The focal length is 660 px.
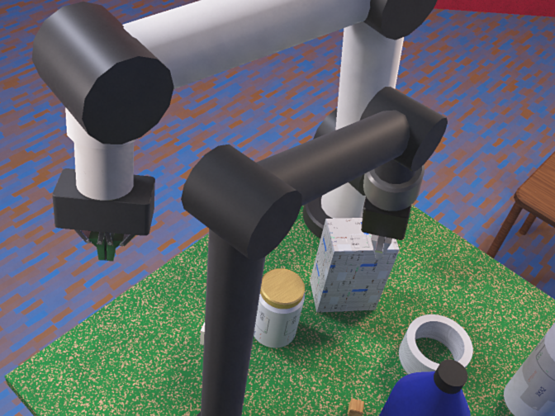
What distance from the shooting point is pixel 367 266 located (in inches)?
39.14

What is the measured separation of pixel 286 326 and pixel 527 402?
1.183 feet

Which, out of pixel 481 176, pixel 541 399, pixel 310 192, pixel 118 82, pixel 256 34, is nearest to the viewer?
pixel 310 192

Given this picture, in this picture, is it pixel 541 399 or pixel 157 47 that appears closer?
pixel 157 47

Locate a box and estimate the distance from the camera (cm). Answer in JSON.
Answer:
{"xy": [348, 268], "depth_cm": 99.3}

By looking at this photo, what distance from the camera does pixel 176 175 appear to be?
2504 mm

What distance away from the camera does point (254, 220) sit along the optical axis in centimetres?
44.8

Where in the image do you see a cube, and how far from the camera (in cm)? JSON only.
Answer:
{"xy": [355, 408], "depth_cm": 94.4}

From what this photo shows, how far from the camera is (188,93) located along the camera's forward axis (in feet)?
9.36

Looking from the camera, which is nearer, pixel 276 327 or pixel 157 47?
pixel 157 47

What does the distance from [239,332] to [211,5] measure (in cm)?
36.1

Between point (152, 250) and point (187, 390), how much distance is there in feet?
4.37

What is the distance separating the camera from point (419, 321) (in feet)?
3.36

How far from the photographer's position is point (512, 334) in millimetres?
1089

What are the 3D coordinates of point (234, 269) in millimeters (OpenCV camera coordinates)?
(-34, 48, 510)

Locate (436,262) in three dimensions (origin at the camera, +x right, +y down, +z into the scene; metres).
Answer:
(0.281, 0.096, 1.176)

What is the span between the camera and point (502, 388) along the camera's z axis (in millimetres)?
1018

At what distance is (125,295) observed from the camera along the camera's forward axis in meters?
1.05

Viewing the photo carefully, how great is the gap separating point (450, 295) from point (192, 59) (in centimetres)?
65.3
